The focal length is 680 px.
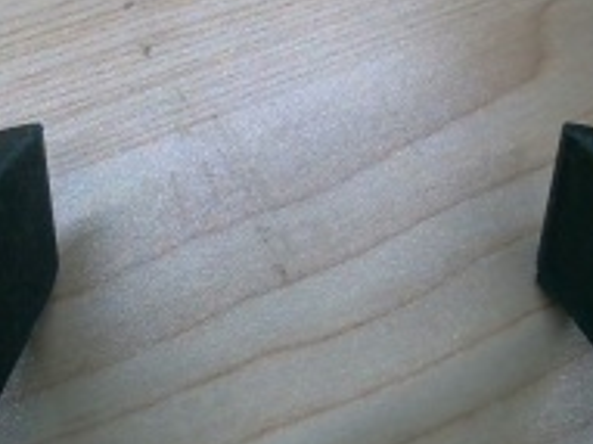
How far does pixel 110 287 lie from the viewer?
9.9 cm

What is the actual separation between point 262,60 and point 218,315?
45mm

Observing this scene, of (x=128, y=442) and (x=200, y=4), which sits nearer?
(x=128, y=442)

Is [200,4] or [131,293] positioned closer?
[131,293]

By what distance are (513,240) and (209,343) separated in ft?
0.160

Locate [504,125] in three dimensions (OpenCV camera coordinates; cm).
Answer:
(3.4, -1.6, 11.3)

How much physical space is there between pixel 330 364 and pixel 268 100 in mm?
44

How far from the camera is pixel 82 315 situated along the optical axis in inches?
3.83

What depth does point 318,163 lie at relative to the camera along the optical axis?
10.9 cm

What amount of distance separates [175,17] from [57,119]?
2.8 cm

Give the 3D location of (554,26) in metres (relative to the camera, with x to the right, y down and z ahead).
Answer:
(0.046, -0.035, 0.122)

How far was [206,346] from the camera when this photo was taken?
0.318 feet

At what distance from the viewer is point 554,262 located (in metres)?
0.099

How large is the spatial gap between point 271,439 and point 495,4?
8.5 cm

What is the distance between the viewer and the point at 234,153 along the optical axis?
0.108m

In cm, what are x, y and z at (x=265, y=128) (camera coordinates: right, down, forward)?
(-0.5, -1.5, 11.0)

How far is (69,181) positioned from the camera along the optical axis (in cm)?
10.5

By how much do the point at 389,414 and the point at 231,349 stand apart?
2.4 cm

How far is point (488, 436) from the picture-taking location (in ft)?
0.312

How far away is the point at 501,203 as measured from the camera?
4.26 inches

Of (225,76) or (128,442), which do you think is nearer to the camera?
(128,442)
